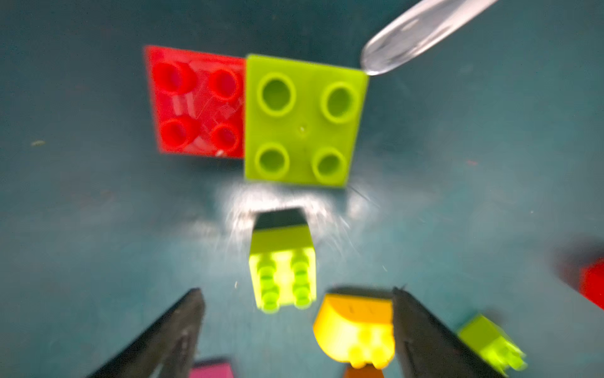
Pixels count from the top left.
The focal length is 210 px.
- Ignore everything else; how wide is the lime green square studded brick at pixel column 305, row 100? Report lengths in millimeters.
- Maybe 33 millimeters.
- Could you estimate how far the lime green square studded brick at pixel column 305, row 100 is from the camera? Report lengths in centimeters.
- It's roughly 5.9 centimeters from the lens.
